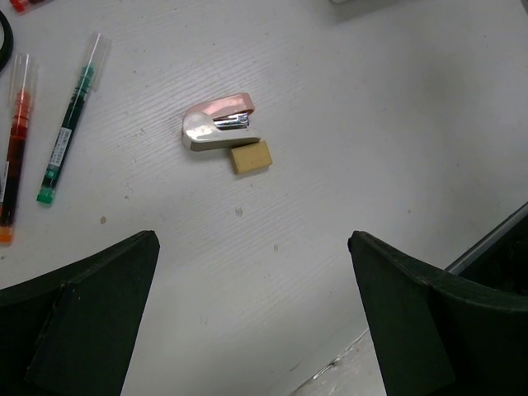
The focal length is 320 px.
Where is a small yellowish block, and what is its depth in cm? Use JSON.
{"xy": [251, 156], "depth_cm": 27.9}
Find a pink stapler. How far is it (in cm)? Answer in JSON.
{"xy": [219, 130], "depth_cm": 25.8}
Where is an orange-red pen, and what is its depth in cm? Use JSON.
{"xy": [15, 140], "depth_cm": 23.3}
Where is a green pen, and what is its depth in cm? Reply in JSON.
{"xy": [70, 124], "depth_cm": 24.4}
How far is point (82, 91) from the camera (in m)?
0.251
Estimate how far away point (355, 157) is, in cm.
32.1
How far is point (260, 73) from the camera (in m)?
0.302
